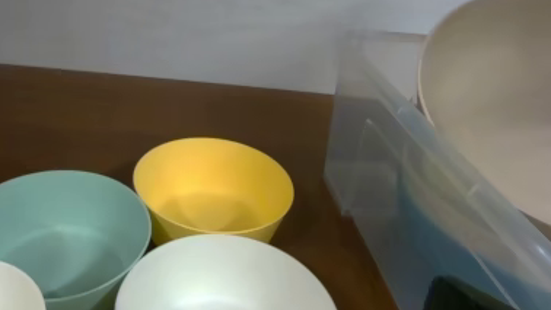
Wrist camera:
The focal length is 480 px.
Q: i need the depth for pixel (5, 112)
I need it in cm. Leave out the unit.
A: 46.9
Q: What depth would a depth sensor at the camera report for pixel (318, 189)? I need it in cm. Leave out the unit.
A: 45.1
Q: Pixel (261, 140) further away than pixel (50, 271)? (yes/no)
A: Yes
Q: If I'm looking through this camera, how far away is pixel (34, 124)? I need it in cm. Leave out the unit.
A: 46.0
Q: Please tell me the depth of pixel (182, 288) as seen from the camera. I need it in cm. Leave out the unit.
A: 28.8
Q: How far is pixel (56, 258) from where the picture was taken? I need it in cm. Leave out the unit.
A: 31.2
